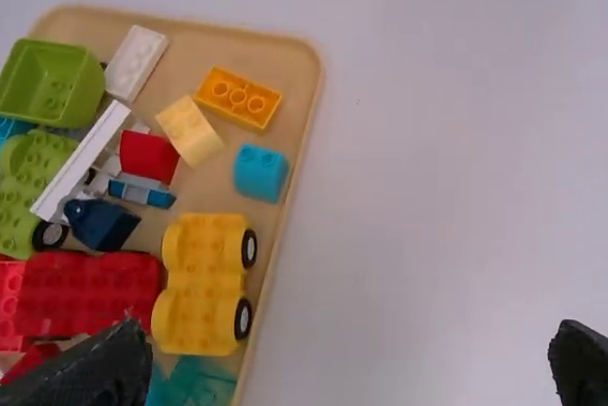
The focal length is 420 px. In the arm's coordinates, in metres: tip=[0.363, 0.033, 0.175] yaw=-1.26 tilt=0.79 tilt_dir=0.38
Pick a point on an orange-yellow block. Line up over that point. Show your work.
Orange-yellow block: pixel (243, 102)
Going straight down, the gripper lands at: (368, 338)
Offset right in the picture ≈ -0.091 m
Offset up in the picture ≈ 0.172 m
Picture right, in the arm's axes = (cos(yaw), sin(yaw)) = (cos(-1.26), sin(-1.26)) = (0.306, -0.952)
Picture up, in the arm's axes = (-sin(yaw), cos(yaw)) = (0.952, 0.306)
Move = offset right * picture right + offset up * picture up = -0.091 * (0.306, -0.952) + 0.172 * (0.952, 0.306) = (0.136, 0.139) m
New position = tip + move = (0.363, 0.033) + (0.136, 0.139) = (0.499, 0.172) m
Distance to move = sqrt(0.136^2 + 0.139^2) = 0.194 m
Lined up to begin with (within 0.02 m)? 0.194 >= 0.02, so no
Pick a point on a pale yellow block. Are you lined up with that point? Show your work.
Pale yellow block: pixel (191, 134)
Going straight down, the gripper lands at: (368, 338)
Offset right in the picture ≈ -0.130 m
Offset up in the picture ≈ 0.147 m
Picture right, in the arm's axes = (cos(yaw), sin(yaw)) = (cos(-1.26), sin(-1.26)) = (0.306, -0.952)
Picture up, in the arm's axes = (-sin(yaw), cos(yaw)) = (0.952, 0.306)
Move = offset right * picture right + offset up * picture up = -0.130 * (0.306, -0.952) + 0.147 * (0.952, 0.306) = (0.100, 0.169) m
New position = tip + move = (0.363, 0.033) + (0.100, 0.169) = (0.463, 0.202) m
Distance to move = sqrt(0.100^2 + 0.169^2) = 0.196 m
Lined up (within 0.02 m)? 0.196 >= 0.02, so no
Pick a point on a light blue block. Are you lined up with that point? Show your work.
Light blue block: pixel (260, 169)
Going straight down, the gripper lands at: (368, 338)
Offset right in the picture ≈ -0.073 m
Offset up in the picture ≈ 0.114 m
Picture right, in the arm's axes = (cos(yaw), sin(yaw)) = (cos(-1.26), sin(-1.26)) = (0.306, -0.952)
Picture up, in the arm's axes = (-sin(yaw), cos(yaw)) = (0.952, 0.306)
Move = offset right * picture right + offset up * picture up = -0.073 * (0.306, -0.952) + 0.114 * (0.952, 0.306) = (0.086, 0.104) m
New position = tip + move = (0.363, 0.033) + (0.086, 0.104) = (0.449, 0.137) m
Distance to move = sqrt(0.086^2 + 0.104^2) = 0.135 m
Lined up (within 0.02 m)? 0.135 >= 0.02, so no
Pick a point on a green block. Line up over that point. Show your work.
Green block: pixel (50, 81)
Going straight down, the gripper lands at: (368, 338)
Offset right in the picture ≈ -0.251 m
Offset up in the picture ≈ 0.196 m
Picture right, in the arm's axes = (cos(yaw), sin(yaw)) = (cos(-1.26), sin(-1.26)) = (0.306, -0.952)
Picture up, in the arm's axes = (-sin(yaw), cos(yaw)) = (0.952, 0.306)
Move = offset right * picture right + offset up * picture up = -0.251 * (0.306, -0.952) + 0.196 * (0.952, 0.306) = (0.110, 0.299) m
New position = tip + move = (0.363, 0.033) + (0.110, 0.299) = (0.473, 0.332) m
Distance to move = sqrt(0.110^2 + 0.299^2) = 0.319 m
Lined up to begin with (within 0.02 m)? 0.319 >= 0.02, so no
